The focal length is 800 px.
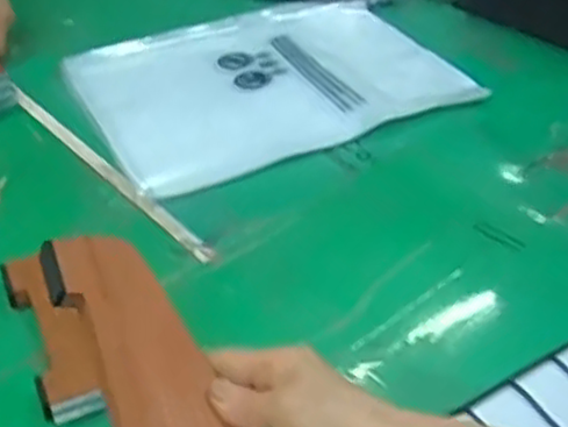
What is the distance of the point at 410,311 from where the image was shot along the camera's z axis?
1.902 feet

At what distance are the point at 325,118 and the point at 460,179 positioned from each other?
0.155 metres

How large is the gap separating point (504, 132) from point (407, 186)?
131 millimetres

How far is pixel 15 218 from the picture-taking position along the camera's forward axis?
0.661m

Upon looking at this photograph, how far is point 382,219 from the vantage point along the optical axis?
66.2 cm

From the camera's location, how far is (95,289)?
0.435m

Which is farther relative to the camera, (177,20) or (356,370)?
(177,20)

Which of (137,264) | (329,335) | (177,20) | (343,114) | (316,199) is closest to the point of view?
(137,264)

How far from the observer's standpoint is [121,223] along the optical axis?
654 mm

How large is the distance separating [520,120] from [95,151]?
398 millimetres

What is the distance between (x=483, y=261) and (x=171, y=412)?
30.5 cm

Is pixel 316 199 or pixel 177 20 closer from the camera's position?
pixel 316 199

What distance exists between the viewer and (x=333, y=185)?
0.696 metres

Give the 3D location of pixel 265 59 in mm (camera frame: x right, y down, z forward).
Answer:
(-20, -166, 855)

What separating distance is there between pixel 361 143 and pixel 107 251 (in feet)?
1.133

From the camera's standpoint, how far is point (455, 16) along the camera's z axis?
0.960 meters

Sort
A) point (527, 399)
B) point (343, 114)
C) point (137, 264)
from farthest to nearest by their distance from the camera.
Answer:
1. point (343, 114)
2. point (527, 399)
3. point (137, 264)

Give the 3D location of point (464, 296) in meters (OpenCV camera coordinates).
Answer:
(0.131, 0.060, 0.595)

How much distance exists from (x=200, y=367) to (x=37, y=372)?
14.8cm

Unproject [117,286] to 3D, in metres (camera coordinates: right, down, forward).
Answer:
(-0.092, 0.041, 0.440)

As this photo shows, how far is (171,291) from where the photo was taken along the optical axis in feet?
1.951

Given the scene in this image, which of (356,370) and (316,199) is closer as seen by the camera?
(356,370)

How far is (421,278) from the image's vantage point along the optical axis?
604mm
